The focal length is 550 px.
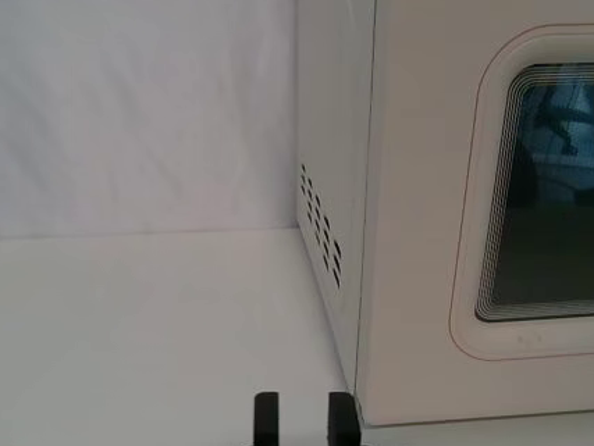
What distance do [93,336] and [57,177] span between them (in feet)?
0.686

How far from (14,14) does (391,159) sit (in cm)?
39.1

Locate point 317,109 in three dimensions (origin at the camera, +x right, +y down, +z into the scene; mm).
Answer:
(14, -80, 388)

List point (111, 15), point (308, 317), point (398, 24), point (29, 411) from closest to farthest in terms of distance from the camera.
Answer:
point (398, 24) < point (29, 411) < point (308, 317) < point (111, 15)

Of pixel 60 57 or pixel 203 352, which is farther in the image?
pixel 60 57

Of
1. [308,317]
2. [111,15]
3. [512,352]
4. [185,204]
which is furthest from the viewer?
[185,204]

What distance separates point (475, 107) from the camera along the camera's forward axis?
225mm

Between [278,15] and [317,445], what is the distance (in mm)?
358

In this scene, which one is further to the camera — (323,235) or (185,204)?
(185,204)

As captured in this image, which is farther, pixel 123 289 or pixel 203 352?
pixel 123 289

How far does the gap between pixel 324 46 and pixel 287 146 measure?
0.190 metres

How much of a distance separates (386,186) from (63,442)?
0.217 meters

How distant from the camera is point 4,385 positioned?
0.331 m

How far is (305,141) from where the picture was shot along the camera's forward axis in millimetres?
464

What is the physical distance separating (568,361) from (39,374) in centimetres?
30.8

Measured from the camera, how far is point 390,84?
21.7cm

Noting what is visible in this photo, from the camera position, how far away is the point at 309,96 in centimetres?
42.5

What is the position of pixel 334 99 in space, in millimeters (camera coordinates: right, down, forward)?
(22, -73, 327)

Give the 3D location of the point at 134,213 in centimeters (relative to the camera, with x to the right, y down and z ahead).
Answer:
(-16.4, -1.0, 55.0)

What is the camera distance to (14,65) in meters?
0.475

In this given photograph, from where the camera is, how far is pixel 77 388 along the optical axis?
331 millimetres

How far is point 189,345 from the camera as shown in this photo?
0.375 m

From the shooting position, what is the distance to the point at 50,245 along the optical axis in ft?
1.736
